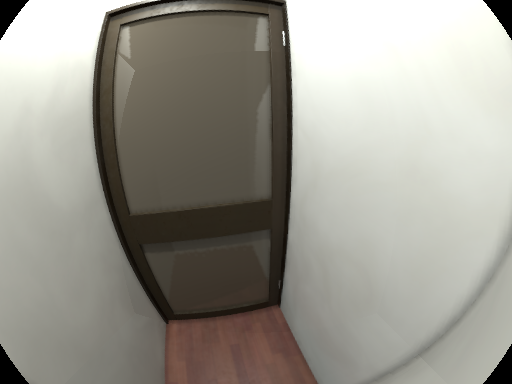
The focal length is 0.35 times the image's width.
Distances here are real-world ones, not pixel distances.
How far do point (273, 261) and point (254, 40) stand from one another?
4.081ft

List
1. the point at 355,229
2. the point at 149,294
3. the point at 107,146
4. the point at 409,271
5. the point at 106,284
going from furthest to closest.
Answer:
the point at 149,294
the point at 107,146
the point at 106,284
the point at 355,229
the point at 409,271

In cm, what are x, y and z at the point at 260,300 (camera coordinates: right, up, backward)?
(3.5, -84.0, -121.4)

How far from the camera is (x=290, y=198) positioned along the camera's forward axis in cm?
90.8

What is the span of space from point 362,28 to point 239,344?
1.68m

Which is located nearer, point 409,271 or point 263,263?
point 409,271

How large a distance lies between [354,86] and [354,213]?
0.36 metres

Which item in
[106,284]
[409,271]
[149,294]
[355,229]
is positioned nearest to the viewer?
[409,271]

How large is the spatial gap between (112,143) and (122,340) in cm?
91.5

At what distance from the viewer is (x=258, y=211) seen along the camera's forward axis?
921 millimetres

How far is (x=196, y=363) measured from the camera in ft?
2.46

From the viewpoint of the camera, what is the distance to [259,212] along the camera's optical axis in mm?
925

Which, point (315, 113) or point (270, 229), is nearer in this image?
point (315, 113)

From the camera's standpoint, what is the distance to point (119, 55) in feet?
1.61

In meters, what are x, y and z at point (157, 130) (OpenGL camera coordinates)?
(-0.437, 0.273, -0.682)

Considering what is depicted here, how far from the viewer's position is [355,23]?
28.2 centimetres

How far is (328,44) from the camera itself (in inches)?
16.47

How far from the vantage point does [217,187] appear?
2.768 feet

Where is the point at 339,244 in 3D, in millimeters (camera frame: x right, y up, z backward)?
(283, -178, -545)

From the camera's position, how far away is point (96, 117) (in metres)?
0.53

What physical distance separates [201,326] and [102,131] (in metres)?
1.42

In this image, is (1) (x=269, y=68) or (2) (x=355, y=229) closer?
(2) (x=355, y=229)

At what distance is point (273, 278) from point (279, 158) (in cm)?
80.3
